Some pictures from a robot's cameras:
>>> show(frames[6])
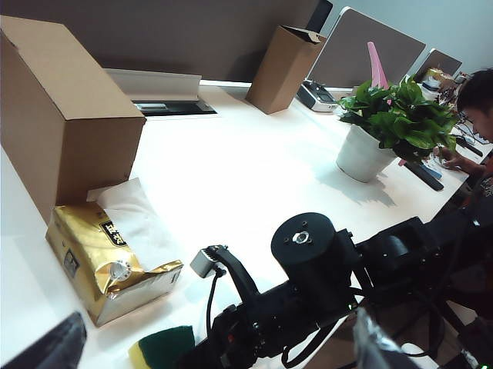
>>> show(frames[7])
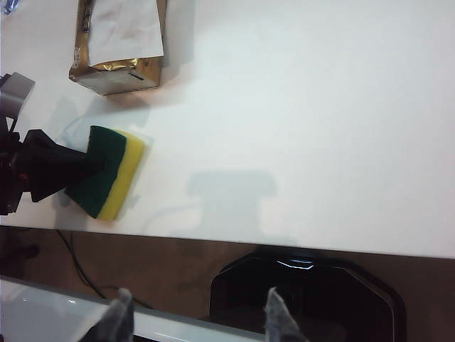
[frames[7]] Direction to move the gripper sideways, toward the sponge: left.
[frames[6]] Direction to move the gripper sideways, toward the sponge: left.
